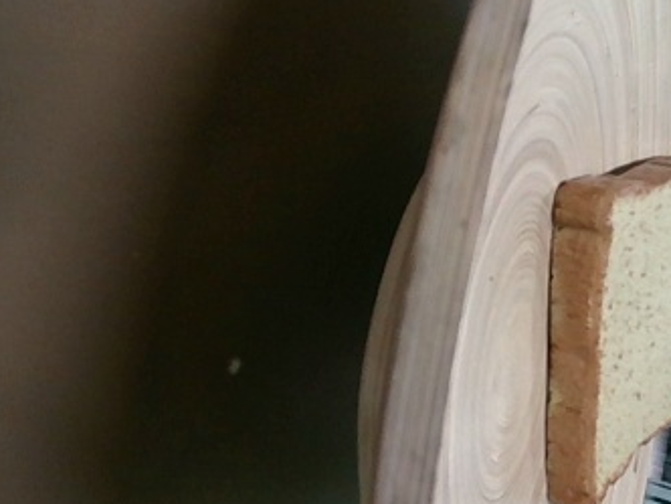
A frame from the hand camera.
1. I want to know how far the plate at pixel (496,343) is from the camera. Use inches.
7.4 in
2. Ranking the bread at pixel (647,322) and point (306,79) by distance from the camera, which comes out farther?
the bread at pixel (647,322)
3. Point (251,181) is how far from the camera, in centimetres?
16.1 cm
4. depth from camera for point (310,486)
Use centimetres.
20.8 cm
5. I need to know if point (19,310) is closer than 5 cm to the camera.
no
